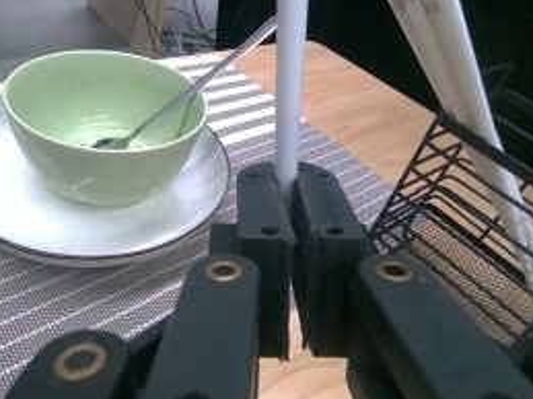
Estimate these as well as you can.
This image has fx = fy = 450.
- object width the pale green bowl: 10.1 cm.
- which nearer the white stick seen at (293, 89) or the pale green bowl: The white stick.
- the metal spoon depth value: 30.2 cm.
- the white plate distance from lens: 26.8 cm.
